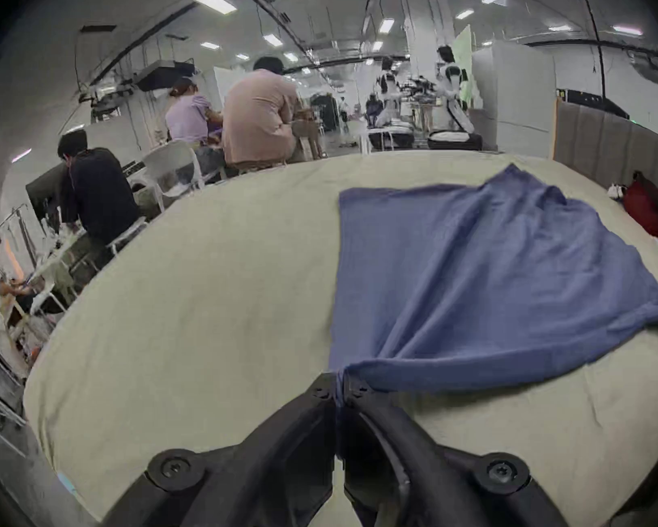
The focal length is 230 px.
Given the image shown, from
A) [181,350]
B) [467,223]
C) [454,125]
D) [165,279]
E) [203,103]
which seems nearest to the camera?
[181,350]

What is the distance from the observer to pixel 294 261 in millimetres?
324

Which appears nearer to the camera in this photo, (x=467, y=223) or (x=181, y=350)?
(x=181, y=350)

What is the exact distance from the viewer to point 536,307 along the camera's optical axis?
0.562 ft

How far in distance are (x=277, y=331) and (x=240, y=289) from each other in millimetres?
103

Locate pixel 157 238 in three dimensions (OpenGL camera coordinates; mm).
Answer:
(-508, 80, -564)

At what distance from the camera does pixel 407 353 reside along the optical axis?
0.165 meters

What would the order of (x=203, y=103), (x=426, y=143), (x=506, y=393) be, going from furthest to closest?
(x=426, y=143), (x=203, y=103), (x=506, y=393)

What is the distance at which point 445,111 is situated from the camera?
239.4cm

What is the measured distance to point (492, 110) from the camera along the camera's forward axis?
2071 mm

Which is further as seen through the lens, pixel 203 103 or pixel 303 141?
pixel 303 141

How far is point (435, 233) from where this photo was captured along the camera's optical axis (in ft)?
0.999

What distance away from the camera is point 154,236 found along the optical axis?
59.6cm

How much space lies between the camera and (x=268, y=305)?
10.36 inches

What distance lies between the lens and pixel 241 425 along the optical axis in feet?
0.494

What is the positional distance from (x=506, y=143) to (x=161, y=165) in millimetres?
3655

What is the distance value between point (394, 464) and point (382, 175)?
2.069ft

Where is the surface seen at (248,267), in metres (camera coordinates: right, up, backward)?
(-0.121, -0.005, -0.335)

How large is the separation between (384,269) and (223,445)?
0.244 m

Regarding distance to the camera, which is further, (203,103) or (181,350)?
(203,103)

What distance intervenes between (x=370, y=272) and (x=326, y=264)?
0.064 meters

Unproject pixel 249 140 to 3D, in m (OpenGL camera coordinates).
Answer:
(-0.442, 0.684, -1.128)

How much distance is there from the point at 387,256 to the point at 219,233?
36.6cm
